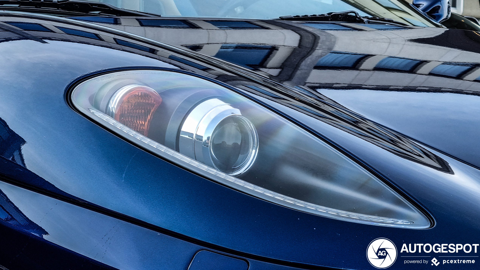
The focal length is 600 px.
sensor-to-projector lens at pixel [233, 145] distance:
76.0 centimeters
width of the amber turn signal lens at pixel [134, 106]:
6.3 centimeters
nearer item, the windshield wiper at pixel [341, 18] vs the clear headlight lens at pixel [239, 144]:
The clear headlight lens
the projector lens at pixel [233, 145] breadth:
7.4 centimeters
